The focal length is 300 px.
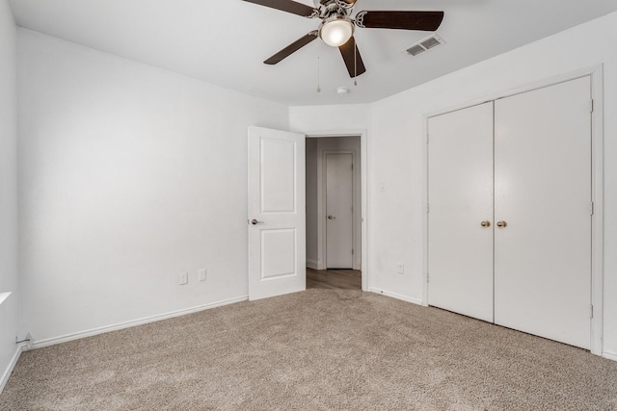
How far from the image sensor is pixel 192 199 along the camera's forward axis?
3076 millimetres

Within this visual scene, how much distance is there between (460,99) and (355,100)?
125cm

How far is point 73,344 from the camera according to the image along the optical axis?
235 centimetres

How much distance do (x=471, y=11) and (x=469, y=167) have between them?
1.39 m

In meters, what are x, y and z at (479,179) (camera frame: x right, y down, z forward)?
(1.63, -0.25, 2.82)

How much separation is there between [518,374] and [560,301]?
0.84 meters

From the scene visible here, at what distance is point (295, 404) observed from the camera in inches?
64.0

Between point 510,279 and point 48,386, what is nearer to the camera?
point 48,386

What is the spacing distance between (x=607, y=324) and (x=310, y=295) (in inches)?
102

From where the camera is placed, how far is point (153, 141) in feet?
9.31

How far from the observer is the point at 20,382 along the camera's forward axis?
1836 mm

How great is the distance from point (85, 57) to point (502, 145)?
12.1ft

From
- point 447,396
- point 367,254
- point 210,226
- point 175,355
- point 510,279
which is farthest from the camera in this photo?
point 367,254

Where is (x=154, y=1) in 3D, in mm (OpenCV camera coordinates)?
(-1000, -1330, 1930)

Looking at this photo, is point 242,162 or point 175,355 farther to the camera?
point 242,162

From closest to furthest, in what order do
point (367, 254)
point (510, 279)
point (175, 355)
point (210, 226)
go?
point (175, 355) < point (510, 279) < point (210, 226) < point (367, 254)

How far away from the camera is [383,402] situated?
163cm

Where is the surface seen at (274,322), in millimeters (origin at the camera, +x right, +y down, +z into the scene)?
(-320, 1099, 2771)

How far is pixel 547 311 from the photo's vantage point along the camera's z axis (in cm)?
240

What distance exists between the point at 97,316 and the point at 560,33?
4402mm

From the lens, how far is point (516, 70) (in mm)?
2559

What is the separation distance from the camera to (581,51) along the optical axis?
7.30 feet

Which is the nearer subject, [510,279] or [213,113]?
[510,279]
